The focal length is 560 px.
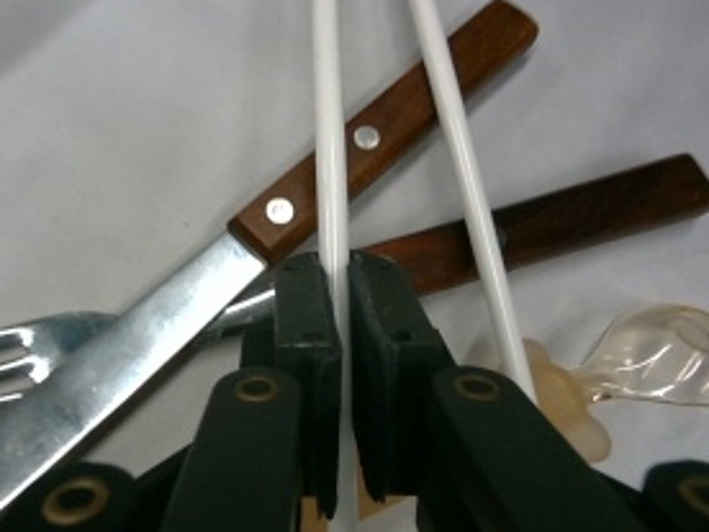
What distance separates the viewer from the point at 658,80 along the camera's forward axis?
16.8 cm

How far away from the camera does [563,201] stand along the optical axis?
0.14 metres

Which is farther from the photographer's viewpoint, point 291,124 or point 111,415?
point 291,124

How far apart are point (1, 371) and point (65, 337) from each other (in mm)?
13

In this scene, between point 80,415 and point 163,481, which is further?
point 80,415

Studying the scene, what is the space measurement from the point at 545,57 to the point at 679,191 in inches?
1.98

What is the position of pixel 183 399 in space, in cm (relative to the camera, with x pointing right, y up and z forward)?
(-3.6, -2.8, 11.3)

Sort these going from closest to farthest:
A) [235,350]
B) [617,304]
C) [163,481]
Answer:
[163,481] → [235,350] → [617,304]

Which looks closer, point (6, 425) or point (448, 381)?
point (448, 381)

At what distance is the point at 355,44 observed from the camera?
149 mm

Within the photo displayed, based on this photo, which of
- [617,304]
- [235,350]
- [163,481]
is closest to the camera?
[163,481]

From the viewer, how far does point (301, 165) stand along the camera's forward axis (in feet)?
0.37

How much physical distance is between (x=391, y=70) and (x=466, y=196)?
0.157 ft

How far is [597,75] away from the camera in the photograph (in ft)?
0.54

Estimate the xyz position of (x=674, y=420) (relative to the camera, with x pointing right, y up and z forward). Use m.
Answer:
(0.072, -0.035, 0.137)

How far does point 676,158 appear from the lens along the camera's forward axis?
0.481 feet

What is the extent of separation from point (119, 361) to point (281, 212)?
0.144 ft

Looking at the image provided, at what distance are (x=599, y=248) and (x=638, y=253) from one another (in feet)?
0.03

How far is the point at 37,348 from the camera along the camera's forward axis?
10.6 cm

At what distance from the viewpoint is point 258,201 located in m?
0.12

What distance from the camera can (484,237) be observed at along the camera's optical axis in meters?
0.11

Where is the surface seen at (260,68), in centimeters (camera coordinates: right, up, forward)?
(-2.4, 5.1, 14.1)

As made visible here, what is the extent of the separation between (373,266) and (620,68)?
11.3 cm
